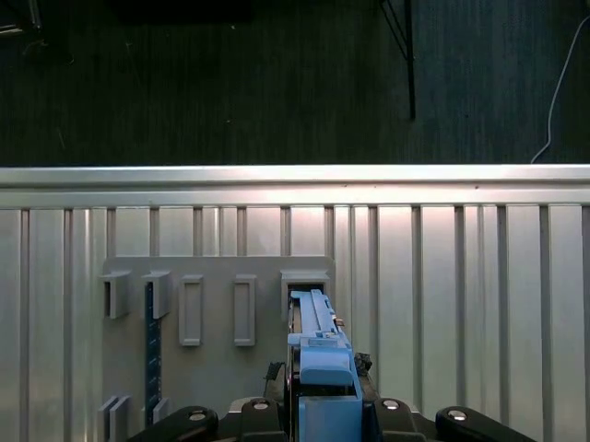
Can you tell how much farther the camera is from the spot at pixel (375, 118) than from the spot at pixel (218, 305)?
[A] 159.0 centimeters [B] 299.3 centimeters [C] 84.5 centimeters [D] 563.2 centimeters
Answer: [C]
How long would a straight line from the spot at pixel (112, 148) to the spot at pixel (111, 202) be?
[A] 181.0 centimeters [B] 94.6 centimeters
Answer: [B]
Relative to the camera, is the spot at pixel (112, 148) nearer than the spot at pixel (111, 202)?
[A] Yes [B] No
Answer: [B]
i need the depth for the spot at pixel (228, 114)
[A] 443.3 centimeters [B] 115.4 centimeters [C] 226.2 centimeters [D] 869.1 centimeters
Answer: [B]
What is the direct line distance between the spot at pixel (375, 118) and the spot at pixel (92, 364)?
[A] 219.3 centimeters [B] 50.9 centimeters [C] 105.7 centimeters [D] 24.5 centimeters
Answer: [C]
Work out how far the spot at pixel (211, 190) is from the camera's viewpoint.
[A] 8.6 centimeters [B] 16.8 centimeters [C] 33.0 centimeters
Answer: [C]
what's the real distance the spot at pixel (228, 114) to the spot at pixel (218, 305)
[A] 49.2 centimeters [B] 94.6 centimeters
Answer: [B]
